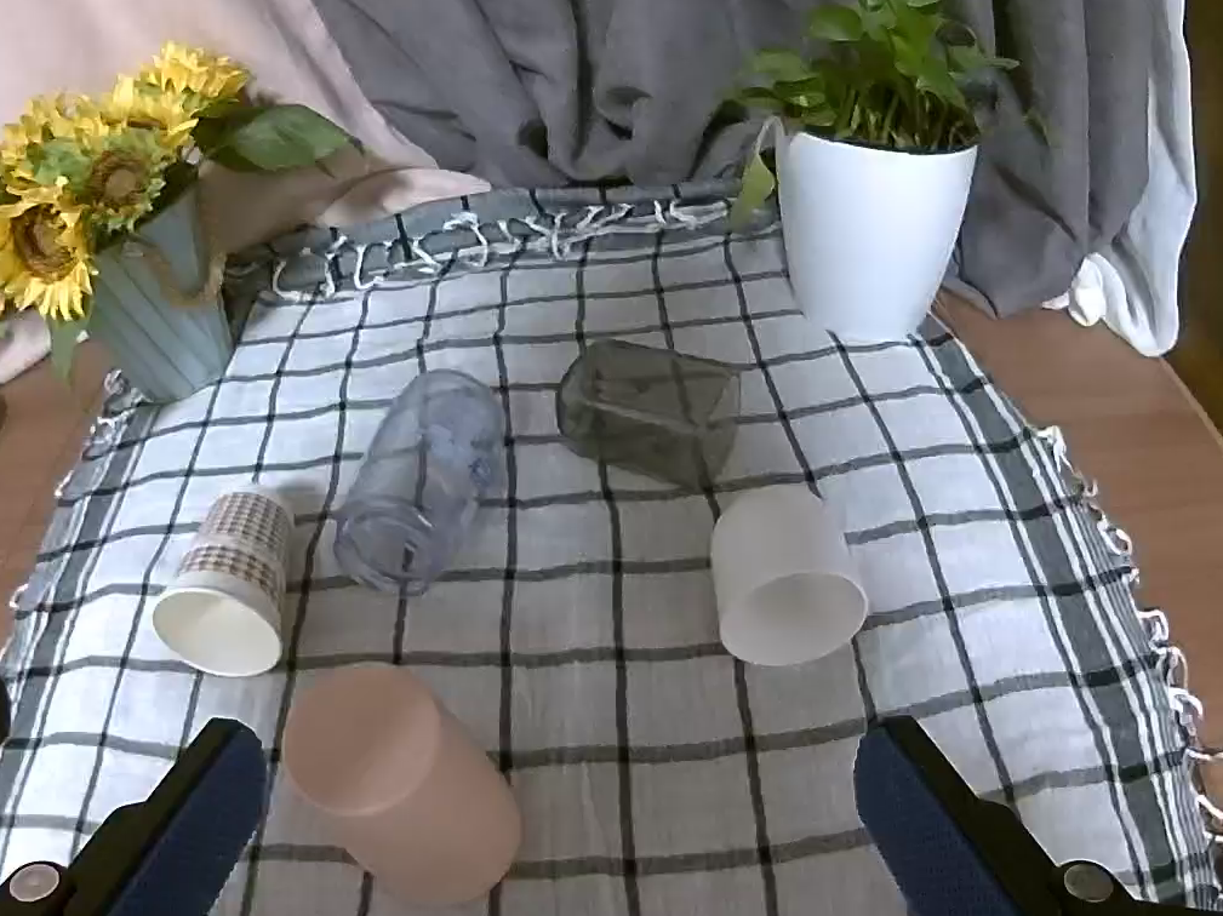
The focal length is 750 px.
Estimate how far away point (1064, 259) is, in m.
0.45
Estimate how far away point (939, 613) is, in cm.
34.8
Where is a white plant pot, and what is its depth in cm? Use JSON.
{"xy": [867, 218], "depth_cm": 41.9}
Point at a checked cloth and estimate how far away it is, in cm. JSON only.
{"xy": [699, 897], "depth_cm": 27.8}
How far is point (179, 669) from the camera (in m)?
0.39
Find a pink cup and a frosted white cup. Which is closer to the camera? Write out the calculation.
Pink cup: at (396, 777), depth ≈ 22.6 cm
Frosted white cup: at (779, 557), depth ≈ 31.1 cm
Compare the depths: 22.6 < 31.1
Closer: pink cup
